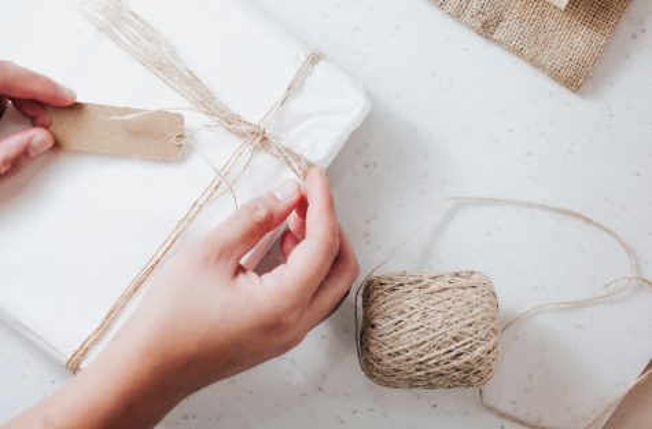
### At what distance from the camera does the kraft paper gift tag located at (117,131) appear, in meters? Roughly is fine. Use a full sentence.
The distance between the lens and the kraft paper gift tag located at (117,131) is 0.34 m.

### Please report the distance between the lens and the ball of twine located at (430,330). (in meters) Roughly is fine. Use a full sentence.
The ball of twine located at (430,330) is at a depth of 0.33 m.

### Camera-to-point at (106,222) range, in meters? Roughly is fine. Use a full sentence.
The point at (106,222) appears at a camera distance of 0.34 m.

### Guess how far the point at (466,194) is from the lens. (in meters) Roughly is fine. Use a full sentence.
In this image, the depth of the point at (466,194) is roughly 0.42 m.

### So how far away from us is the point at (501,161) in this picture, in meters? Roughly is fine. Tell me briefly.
The point at (501,161) sits 0.42 m from the camera.

